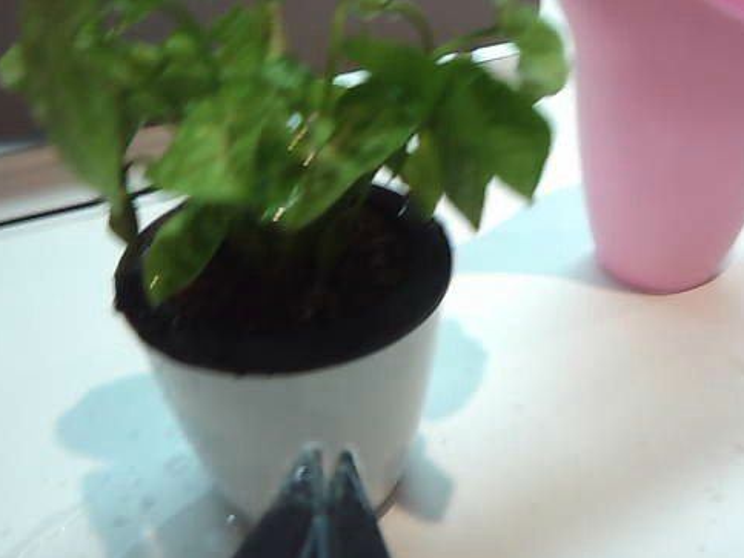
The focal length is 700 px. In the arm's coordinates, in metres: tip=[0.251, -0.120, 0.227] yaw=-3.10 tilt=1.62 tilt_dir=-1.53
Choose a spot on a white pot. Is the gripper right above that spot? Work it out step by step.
White pot: pixel (295, 417)
Where the gripper would land: below the picture
Gap right in the picture ≈ -0.032 m
Gap up in the picture ≈ 0.117 m
Picture right, in the arm's axes = (cos(yaw), sin(yaw)) = (cos(-3.10), sin(-3.10)) = (-0.999, -0.042)
Picture up, in the arm's axes = (-sin(yaw), cos(yaw)) = (0.042, -0.999)
Move = gap right × picture right + gap up × picture up = -0.032 × (-0.999, -0.042) + 0.117 × (0.042, -0.999) = (0.037, -0.116) m
Target = tip + move = (0.251, -0.120) + (0.037, -0.116) = (0.288, -0.236) m
Distance to move = √(0.037² + (-0.116)²) = 0.122 m
Lined up (within 0.02 m)? 0.122 ≥ 0.02, so no
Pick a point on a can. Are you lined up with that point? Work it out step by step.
Can: pixel (692, 134)
Where the gripper would land: below the picture
Gap right in the picture ≈ 0.164 m
Gap up in the picture ≈ 0.293 m
Picture right, in the arm's axes = (cos(yaw), sin(yaw)) = (cos(-3.10), sin(-3.10)) = (-0.999, -0.042)
Picture up, in the arm's axes = (-sin(yaw), cos(yaw)) = (0.042, -0.999)
Move = gap right × picture right + gap up × picture up = 0.164 × (-0.999, -0.042) + 0.293 × (0.042, -0.999) = (-0.152, -0.300) m
Target = tip + move = (0.251, -0.120) + (-0.152, -0.300) = (0.099, -0.420) m
Distance to move = √((-0.152)² + (-0.300)²) = 0.336 m
Lined up (within 0.02 m)? 0.336 ≥ 0.02, so no
